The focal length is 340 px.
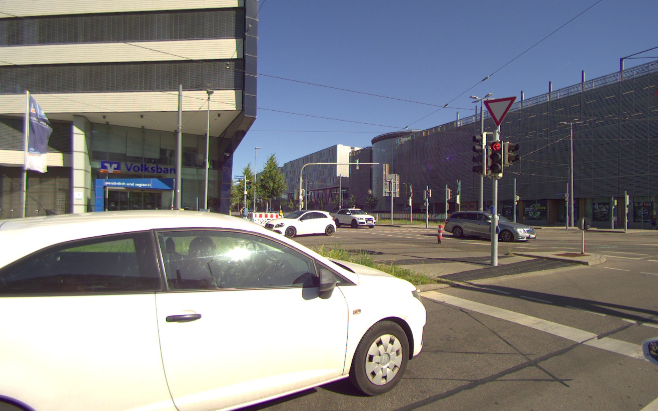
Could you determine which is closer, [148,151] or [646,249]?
[646,249]

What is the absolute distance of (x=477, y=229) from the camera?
18335mm

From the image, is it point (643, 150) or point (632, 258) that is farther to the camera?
point (643, 150)

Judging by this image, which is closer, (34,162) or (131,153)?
(34,162)

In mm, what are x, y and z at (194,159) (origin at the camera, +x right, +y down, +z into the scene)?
(-13289, -4564, 32654)

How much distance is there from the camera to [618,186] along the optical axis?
52.7 m

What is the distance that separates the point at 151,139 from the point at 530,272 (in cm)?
3252

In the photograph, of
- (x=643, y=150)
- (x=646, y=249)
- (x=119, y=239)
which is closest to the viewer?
(x=119, y=239)

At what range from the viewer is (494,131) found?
9.06 metres

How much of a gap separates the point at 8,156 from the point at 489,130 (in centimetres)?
3506

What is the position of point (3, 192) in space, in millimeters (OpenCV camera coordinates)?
(-28502, -1286, 29281)

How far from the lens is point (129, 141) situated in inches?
1198

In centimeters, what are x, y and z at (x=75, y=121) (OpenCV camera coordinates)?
(-2021, -656, 2659)

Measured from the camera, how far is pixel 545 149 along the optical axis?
203 ft

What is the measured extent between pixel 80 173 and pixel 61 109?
475cm

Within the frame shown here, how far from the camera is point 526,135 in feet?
214

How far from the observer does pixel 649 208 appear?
49.5 m

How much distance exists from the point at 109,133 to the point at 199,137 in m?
7.48

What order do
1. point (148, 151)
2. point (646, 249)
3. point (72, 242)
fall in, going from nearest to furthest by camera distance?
point (72, 242) < point (646, 249) < point (148, 151)

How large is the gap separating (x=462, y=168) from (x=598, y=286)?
255 ft

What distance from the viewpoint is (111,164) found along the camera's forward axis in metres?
29.4

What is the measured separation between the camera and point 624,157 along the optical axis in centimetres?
5182

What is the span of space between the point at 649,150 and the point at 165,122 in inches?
2517
